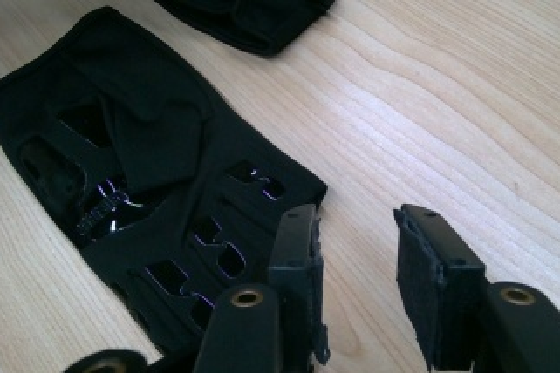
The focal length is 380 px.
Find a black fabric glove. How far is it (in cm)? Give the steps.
Pixel: (163, 183)
Edges: (67, 236), (226, 104)
Size in pixels = sqrt((226 - 67)**2 + (236 - 104)**2) = 207 px
Real size ~ 9.8 cm
Depth = focal length * real size / size in pixels = 380 * 9.8 / 207 = 18.0 cm
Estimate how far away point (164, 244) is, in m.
0.168
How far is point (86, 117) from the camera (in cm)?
19.2
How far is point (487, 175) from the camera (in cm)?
17.7
